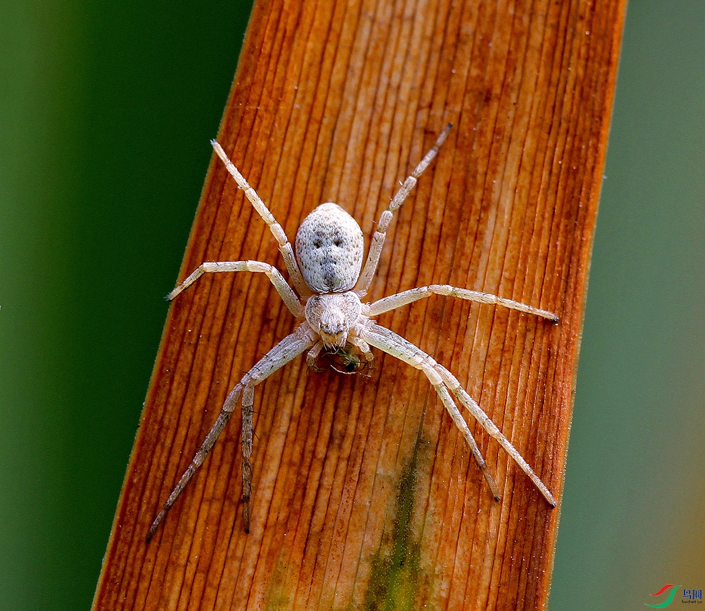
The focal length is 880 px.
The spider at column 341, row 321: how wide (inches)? About 0.7 inches.
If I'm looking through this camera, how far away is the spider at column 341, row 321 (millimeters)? About 38 millimeters.
